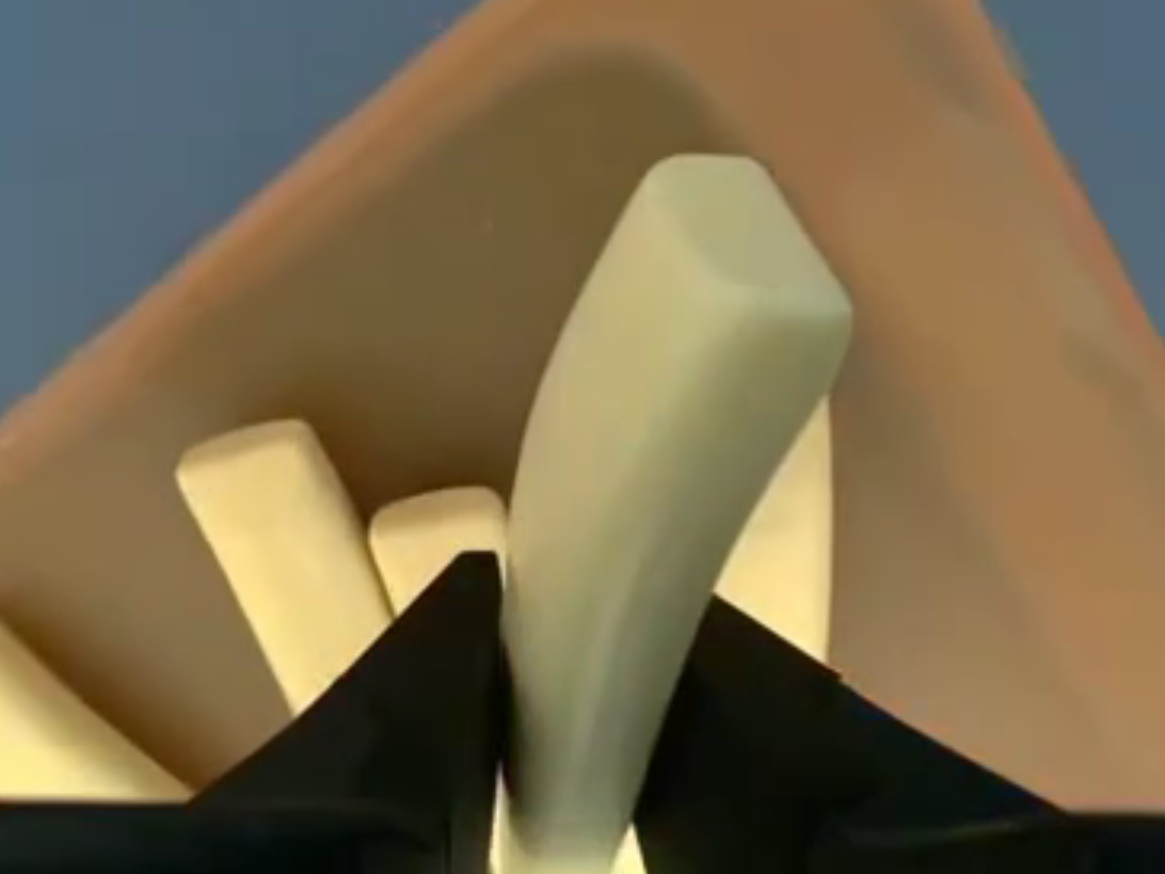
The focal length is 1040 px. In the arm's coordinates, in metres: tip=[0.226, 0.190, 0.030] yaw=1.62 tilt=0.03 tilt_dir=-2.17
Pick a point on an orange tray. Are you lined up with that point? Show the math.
Orange tray: at (1070, 625)
Spot straight below the gripper: (547, 592)
Error right in the picture ~ 0.078 m
Error up in the picture ~ -0.024 m
Picture right, in the arm's axes = (cos(yaw), sin(yaw)) = (cos(1.62), sin(1.62)) = (-0.049, 0.999)
Picture up, in the arm's axes = (-sin(yaw), cos(yaw)) = (-0.999, -0.049)
Move = error right * picture right + error up * picture up = 0.078 * (-0.049, 0.999) + (-0.024) * (-0.999, -0.049) = (0.020, 0.079) m
New position = tip + move = (0.226, 0.190) + (0.020, 0.079) = (0.246, 0.269) m
Distance to move = sqrt(0.020**2 + 0.079**2) = 0.081 m
Lined up (within 0.02 m)? 0.081 >= 0.02, so no
